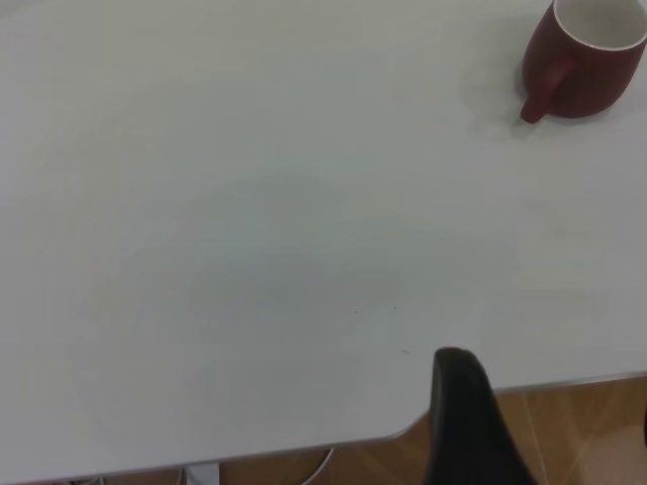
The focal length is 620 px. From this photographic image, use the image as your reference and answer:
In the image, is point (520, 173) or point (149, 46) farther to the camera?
point (149, 46)

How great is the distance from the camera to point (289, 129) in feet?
1.877

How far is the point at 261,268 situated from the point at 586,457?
50.22 inches

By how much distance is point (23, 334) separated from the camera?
489 mm

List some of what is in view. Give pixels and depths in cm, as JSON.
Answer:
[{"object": "wooden floor", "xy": [566, 424], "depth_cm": 152.2}]

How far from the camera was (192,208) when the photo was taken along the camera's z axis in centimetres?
53.7

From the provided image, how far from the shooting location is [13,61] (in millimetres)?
608

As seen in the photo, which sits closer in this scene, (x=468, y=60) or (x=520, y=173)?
(x=520, y=173)

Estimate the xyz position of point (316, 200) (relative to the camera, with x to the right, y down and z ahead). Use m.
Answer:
(-0.012, -0.043, 0.540)

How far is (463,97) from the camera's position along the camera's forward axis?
1.924 ft

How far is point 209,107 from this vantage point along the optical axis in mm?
583

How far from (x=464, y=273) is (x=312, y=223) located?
0.134m

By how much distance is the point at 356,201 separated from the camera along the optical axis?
1.768 feet

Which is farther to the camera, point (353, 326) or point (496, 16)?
point (496, 16)

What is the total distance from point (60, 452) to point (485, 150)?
425 millimetres

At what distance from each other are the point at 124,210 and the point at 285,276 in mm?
153

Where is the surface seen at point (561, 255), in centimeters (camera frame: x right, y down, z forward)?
(19.1, 0.4, 51.5)

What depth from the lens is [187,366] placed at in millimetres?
478
